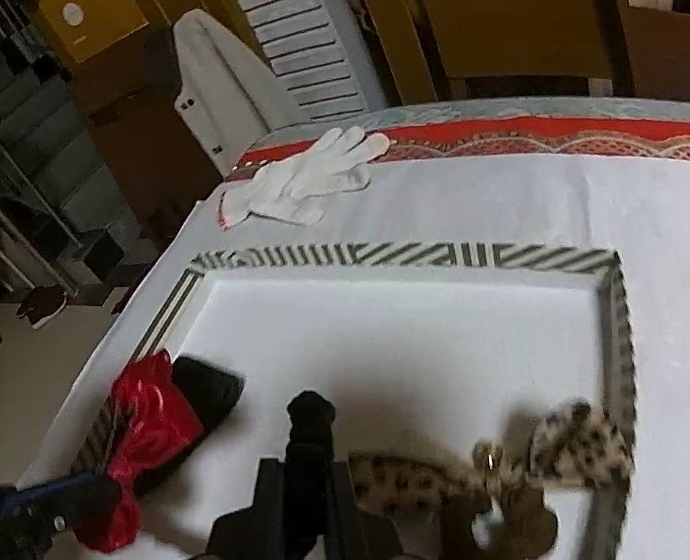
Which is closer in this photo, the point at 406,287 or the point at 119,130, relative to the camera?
the point at 406,287

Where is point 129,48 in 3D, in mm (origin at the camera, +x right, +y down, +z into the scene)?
(-469, -551, 925)

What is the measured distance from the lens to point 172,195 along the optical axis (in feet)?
3.720

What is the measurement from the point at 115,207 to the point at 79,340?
0.827 metres

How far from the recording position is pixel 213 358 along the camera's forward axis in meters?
0.355

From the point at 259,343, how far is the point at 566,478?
0.767 ft

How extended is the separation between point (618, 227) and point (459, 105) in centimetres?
26.5

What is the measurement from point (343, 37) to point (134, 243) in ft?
5.432

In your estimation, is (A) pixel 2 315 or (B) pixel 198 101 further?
(A) pixel 2 315

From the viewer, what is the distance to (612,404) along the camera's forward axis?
225 mm

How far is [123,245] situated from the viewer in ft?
7.248

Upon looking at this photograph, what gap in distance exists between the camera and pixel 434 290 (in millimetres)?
331

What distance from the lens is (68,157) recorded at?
2.319 metres

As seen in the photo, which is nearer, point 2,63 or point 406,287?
point 406,287

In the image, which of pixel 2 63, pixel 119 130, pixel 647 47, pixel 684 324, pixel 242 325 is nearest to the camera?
pixel 684 324

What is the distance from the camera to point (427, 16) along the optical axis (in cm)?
88.6

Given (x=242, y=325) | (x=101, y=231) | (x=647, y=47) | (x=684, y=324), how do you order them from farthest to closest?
1. (x=101, y=231)
2. (x=647, y=47)
3. (x=242, y=325)
4. (x=684, y=324)

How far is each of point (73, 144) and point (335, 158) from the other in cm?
251.6

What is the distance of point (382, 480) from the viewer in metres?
0.214

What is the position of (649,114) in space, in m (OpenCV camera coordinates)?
(0.324, -0.187, 0.412)

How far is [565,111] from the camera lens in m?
0.455

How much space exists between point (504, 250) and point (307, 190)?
0.238 m

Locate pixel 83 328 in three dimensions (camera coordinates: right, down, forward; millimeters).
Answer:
(-1153, 187, 1884)
